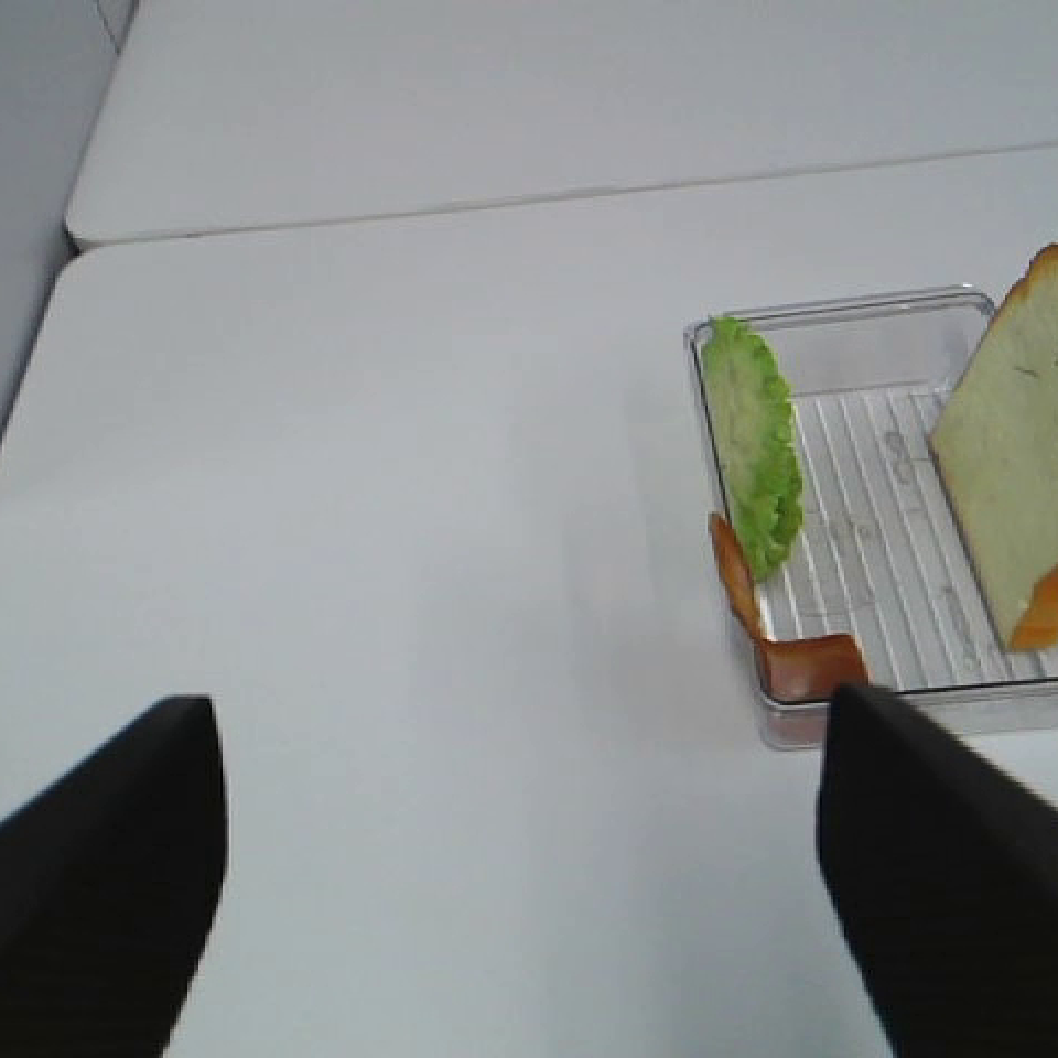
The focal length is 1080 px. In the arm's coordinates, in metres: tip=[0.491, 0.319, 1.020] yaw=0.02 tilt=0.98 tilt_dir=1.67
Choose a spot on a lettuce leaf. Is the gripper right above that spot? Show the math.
Lettuce leaf: pixel (752, 441)
Where the gripper would land: below the picture
Error right in the picture ≈ 0.072 m
Error up in the picture ≈ 0.213 m
Picture right, in the arm's axes = (cos(yaw), sin(yaw)) = (cos(0.02), sin(0.02)) = (1.000, 0.020)
Picture up, in the arm's axes = (-sin(yaw), cos(yaw)) = (-0.020, 1.000)
Move = error right · picture right + error up · picture up = 0.072 · (1.000, 0.020) + 0.213 · (-0.020, 1.000) = (0.068, 0.214) m
Goal = tip + move = (0.491, 0.319) + (0.068, 0.214) = (0.559, 0.533) m
Distance to move = √(0.068² + 0.214²) = 0.225 m
Lined up (within 0.02 m)? 0.225 ≥ 0.02, so no
